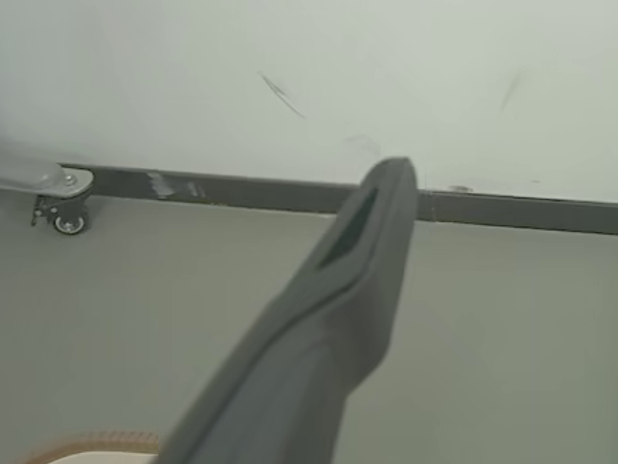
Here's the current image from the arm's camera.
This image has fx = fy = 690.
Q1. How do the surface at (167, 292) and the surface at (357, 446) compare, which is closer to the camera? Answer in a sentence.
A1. Of the surface at (357, 446) and the surface at (167, 292), the one nearer the lens is the surface at (357, 446).

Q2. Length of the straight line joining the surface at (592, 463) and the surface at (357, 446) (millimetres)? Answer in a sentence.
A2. The segment joining the surface at (592, 463) and the surface at (357, 446) has a length of 202 mm.

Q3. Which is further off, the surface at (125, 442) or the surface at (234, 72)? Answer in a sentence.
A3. Comparing how far the surface at (125, 442) and the surface at (234, 72) are from the camera, the farther is the surface at (234, 72).

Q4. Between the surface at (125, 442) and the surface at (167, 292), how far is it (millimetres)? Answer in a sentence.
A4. The segment joining the surface at (167, 292) and the surface at (125, 442) has a length of 338 mm.

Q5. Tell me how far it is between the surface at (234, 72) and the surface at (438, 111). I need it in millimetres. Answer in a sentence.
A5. From the surface at (234, 72) to the surface at (438, 111) it is 227 mm.

